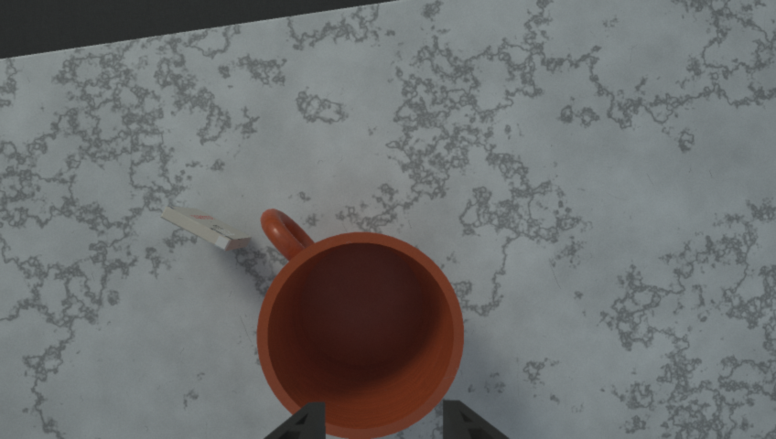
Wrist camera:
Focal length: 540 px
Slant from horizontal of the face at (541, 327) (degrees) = 0
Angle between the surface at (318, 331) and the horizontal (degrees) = 0
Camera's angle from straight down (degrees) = 3
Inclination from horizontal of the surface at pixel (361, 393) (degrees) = 87
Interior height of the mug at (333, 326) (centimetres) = 9
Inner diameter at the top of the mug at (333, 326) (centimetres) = 8
